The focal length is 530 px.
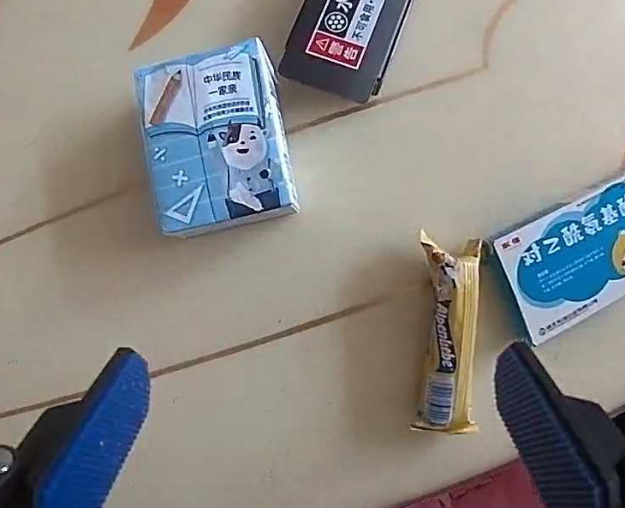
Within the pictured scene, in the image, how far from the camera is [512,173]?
0.276 m

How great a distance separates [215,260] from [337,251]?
0.066 m

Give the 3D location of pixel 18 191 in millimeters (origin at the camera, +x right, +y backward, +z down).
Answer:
(-178, -282, -35)

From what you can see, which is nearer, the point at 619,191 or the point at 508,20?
the point at 619,191

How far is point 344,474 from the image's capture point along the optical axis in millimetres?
278

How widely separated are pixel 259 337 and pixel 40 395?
143mm

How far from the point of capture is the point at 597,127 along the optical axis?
27.5 cm

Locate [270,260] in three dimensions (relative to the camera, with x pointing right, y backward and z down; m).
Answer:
(-0.022, -0.279, 0.004)

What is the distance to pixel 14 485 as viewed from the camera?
0.071m

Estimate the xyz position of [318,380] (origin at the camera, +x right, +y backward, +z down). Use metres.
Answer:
(0.003, -0.278, 0.068)

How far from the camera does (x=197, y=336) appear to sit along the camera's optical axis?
280mm

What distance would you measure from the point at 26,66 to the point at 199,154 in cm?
15.5

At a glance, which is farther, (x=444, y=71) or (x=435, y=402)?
(x=444, y=71)

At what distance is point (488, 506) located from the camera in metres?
0.601

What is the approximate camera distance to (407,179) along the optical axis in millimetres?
278

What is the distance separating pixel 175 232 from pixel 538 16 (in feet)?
0.800

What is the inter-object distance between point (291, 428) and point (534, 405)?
202mm

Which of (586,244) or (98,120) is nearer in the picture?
(586,244)

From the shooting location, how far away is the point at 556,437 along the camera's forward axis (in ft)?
0.276

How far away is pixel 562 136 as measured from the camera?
0.905 ft
